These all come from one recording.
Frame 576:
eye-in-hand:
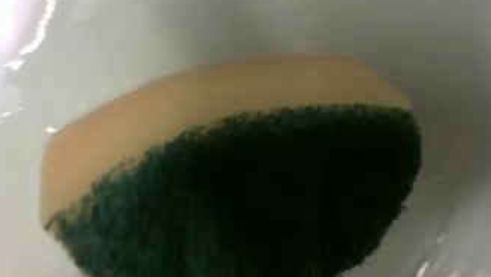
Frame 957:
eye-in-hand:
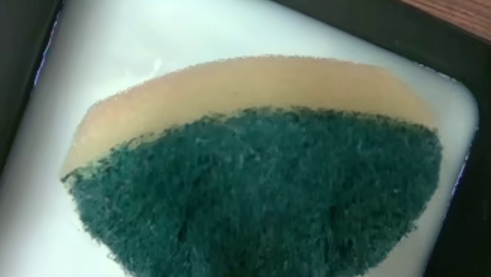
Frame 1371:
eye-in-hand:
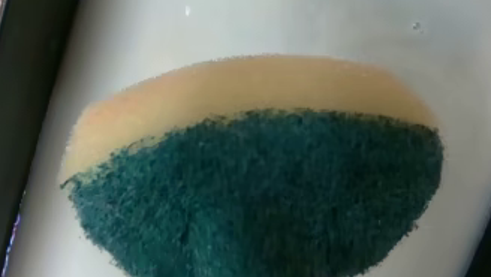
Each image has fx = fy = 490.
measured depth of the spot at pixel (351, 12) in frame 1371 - 17 centimeters
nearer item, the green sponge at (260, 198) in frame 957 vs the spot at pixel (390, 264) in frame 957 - the green sponge at (260, 198) in frame 957
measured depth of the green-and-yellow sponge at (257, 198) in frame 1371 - 7 centimeters
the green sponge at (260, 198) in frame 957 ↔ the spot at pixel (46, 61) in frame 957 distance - 13 centimeters
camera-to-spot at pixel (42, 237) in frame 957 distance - 18 centimeters
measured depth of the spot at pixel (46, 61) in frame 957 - 18 centimeters
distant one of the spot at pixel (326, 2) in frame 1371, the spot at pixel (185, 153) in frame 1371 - the spot at pixel (326, 2) in frame 1371
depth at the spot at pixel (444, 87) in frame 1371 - 18 centimeters
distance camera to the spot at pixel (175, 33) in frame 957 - 18 centimeters
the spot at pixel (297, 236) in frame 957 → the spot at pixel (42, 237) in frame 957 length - 14 centimeters
